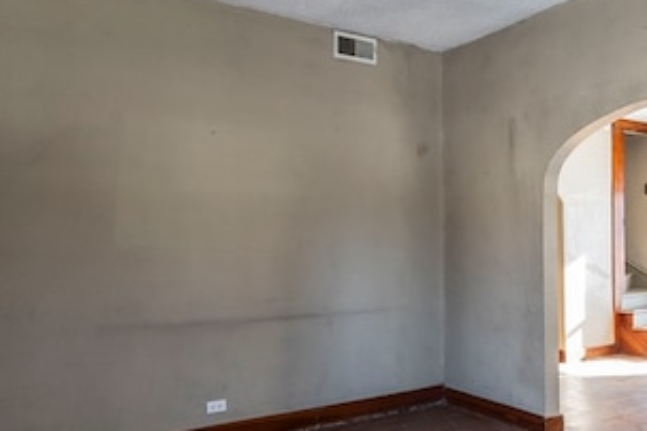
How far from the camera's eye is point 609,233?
272 inches

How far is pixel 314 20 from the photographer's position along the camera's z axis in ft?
15.5

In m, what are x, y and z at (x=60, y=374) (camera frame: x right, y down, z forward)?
(-1.47, 0.95, 3.99)

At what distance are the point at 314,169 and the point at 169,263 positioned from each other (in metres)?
1.22

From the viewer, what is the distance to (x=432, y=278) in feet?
16.7

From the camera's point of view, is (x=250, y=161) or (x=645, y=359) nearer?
(x=250, y=161)

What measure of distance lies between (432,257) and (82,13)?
9.74ft

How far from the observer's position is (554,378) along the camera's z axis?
4045 millimetres

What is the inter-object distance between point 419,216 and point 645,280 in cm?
467

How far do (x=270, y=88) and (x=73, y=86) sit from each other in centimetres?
121

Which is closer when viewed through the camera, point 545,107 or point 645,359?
point 545,107

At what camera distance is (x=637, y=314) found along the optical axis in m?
6.82

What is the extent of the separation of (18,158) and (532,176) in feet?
10.5

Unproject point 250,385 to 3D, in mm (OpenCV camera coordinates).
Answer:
(-458, 1193, 4434)

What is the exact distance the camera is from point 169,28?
14.3ft

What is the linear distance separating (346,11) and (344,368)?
8.66ft

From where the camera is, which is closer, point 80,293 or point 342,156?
point 80,293

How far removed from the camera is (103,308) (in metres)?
4.11

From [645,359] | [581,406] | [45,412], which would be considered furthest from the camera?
[645,359]

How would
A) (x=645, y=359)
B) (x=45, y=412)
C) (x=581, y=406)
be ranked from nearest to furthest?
(x=45, y=412)
(x=581, y=406)
(x=645, y=359)

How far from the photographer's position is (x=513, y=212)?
14.4ft

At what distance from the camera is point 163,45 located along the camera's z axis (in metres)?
4.34

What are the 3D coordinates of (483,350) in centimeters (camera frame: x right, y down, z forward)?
(128, 108, 464)
